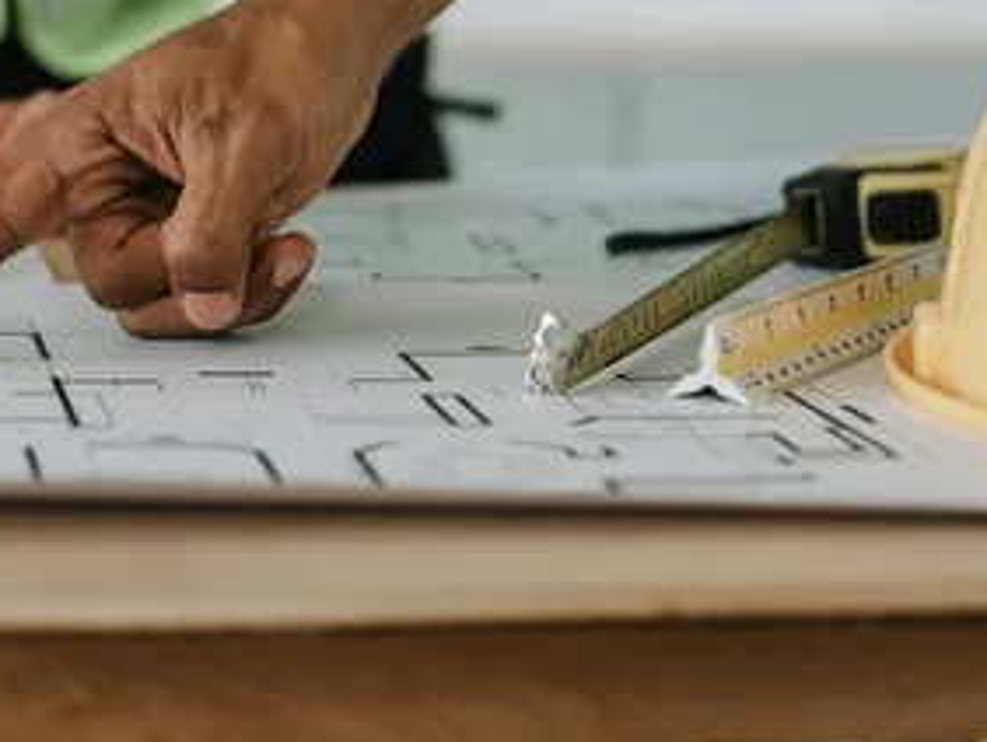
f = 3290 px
- distance camera to the ruler at (813, 327): 915 mm
